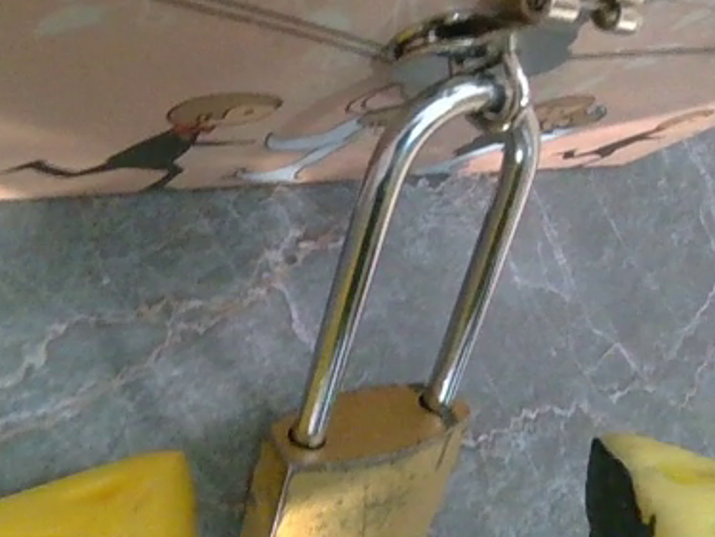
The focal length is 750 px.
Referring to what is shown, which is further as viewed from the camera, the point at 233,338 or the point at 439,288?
the point at 439,288

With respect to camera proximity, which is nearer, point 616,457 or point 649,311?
point 616,457

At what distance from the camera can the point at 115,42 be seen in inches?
2.54

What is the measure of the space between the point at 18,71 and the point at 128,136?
22 millimetres

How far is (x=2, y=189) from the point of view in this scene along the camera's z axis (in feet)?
0.320

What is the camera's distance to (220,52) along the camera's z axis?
7.0cm

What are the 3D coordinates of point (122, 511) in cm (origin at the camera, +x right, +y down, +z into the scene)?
(-2.3, 2.4, 7.6)

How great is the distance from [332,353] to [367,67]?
1.29 inches

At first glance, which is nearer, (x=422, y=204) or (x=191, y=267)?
(x=191, y=267)

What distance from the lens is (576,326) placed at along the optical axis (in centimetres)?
16.4

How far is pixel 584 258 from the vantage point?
0.562 ft

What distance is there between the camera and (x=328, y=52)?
2.94 inches

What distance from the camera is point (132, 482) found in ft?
0.272

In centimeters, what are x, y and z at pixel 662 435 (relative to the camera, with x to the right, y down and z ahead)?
(7.0, 3.8, 17.1)

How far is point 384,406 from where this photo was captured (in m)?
0.104

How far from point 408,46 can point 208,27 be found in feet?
0.070
